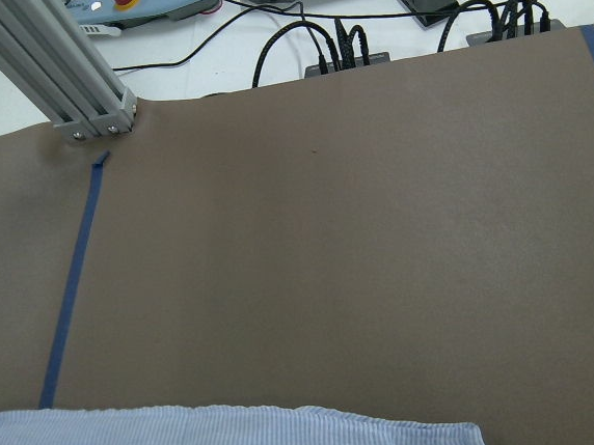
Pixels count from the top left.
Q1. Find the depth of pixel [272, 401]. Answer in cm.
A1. 28.2 cm

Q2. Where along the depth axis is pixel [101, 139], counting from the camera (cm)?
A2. 42.2 cm

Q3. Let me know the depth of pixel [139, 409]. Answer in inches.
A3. 11.7 in

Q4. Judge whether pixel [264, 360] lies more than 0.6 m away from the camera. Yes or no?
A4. No

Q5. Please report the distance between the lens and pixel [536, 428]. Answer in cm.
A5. 24.2 cm

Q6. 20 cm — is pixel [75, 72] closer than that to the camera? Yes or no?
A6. No

